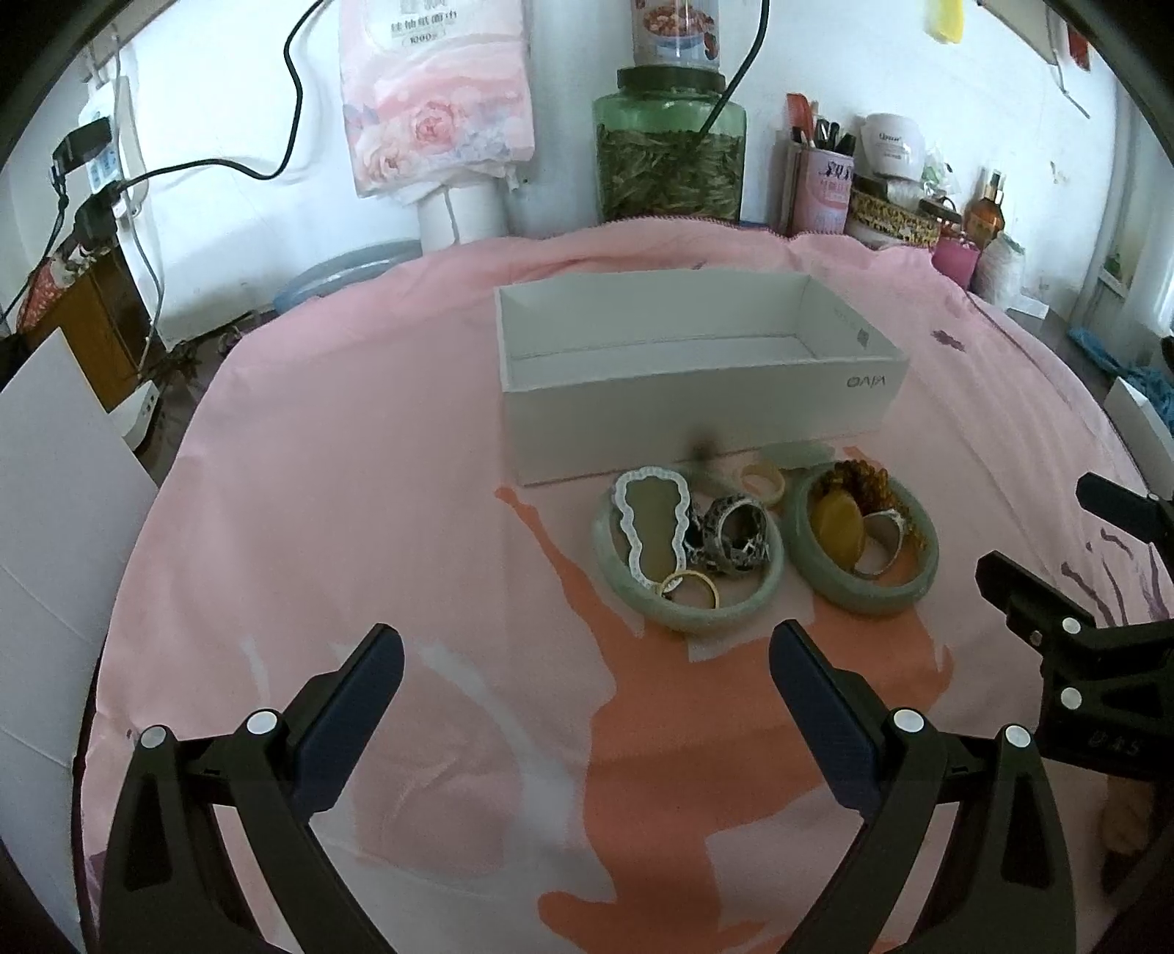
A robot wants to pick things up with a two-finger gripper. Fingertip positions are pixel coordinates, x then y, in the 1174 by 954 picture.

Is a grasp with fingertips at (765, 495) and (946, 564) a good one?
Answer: Yes

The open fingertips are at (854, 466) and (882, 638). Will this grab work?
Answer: Yes

